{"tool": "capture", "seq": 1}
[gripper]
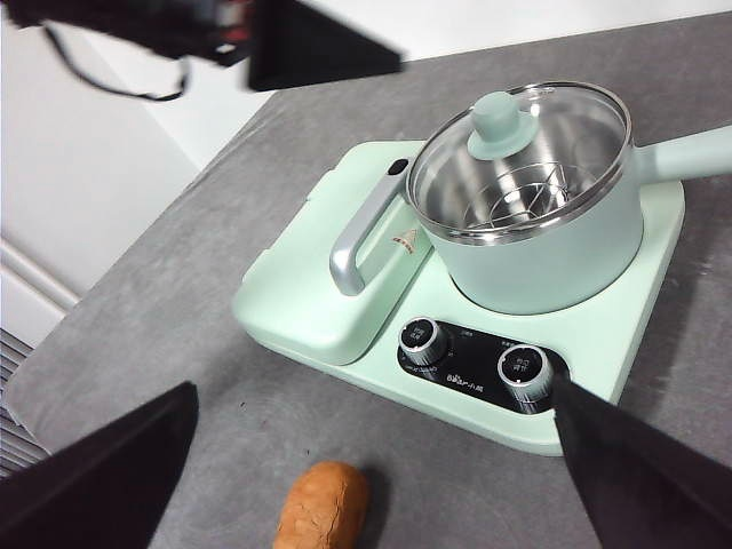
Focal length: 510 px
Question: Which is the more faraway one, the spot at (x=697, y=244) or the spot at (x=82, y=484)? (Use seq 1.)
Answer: the spot at (x=697, y=244)

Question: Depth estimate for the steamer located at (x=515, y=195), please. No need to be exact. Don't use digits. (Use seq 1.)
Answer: three hundred eighty-nine millimetres

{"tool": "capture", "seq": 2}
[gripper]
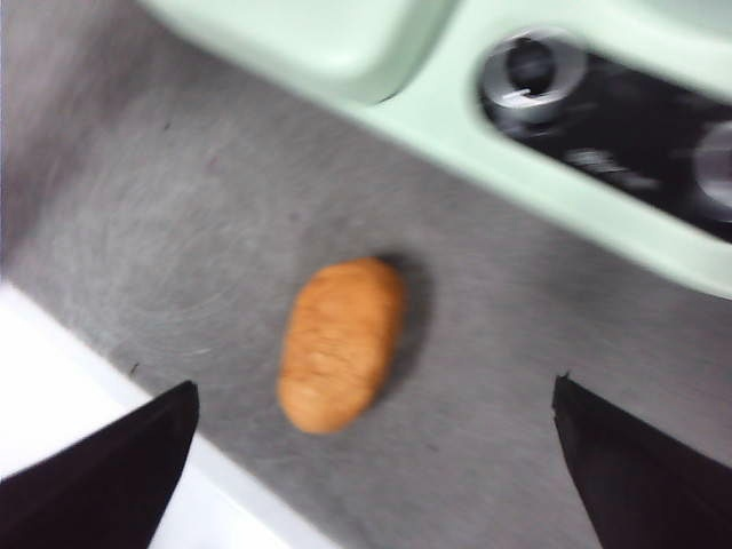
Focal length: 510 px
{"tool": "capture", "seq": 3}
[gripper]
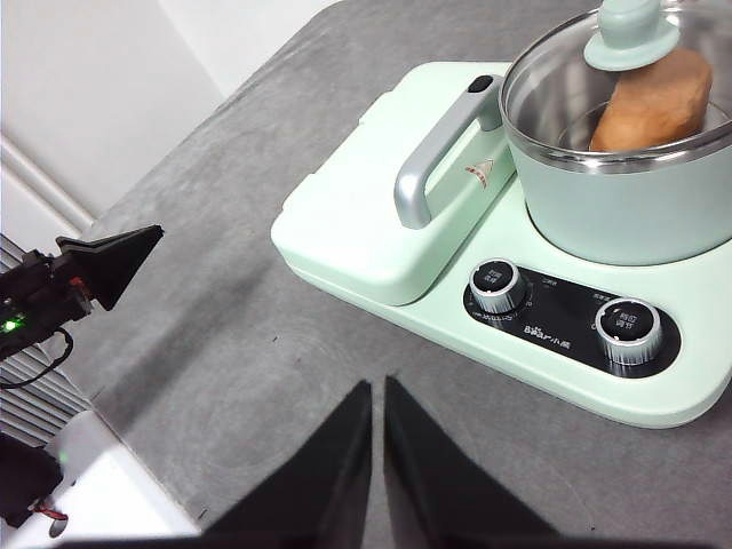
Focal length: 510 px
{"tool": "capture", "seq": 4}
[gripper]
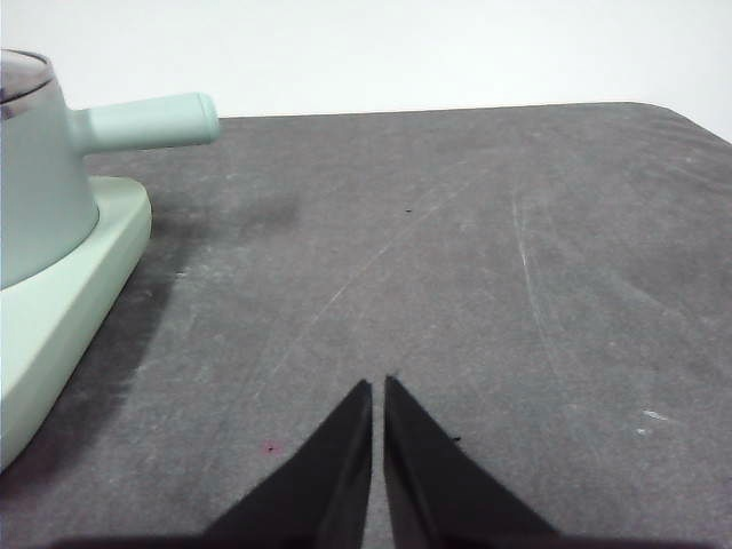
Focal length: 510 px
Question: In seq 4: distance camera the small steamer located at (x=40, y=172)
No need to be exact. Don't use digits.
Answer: two hundred seventy millimetres

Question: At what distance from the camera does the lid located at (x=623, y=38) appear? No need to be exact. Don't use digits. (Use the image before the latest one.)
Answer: two hundred eighty-two millimetres

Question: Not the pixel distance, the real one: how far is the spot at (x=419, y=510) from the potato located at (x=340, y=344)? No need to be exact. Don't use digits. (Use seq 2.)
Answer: one hundred three millimetres

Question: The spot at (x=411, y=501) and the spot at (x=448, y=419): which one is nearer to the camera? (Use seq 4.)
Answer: the spot at (x=411, y=501)

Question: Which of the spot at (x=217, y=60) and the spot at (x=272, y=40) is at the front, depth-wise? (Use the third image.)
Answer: the spot at (x=272, y=40)

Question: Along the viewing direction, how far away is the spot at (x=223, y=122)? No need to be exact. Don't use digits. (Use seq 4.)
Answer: six hundred seventy-three millimetres

